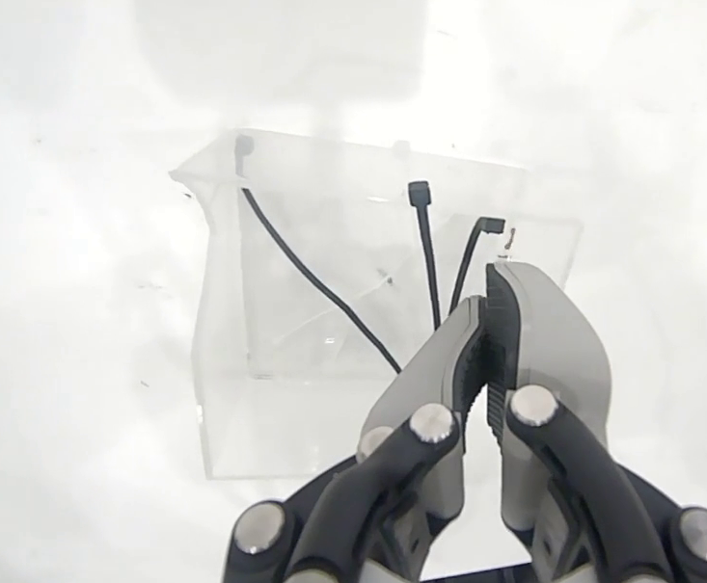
The camera sees point (x=13, y=114) at a depth of 14 cm.
The camera is separated from point (x=461, y=526) by 23 cm.
Between point (x=552, y=263) and point (x=244, y=72), the one that comes first in depth is point (x=244, y=72).
Of point (x=583, y=9) and point (x=147, y=253), the one farther from the camera is point (x=147, y=253).
distance from point (x=461, y=526) to point (x=583, y=9) is roughly 23 cm
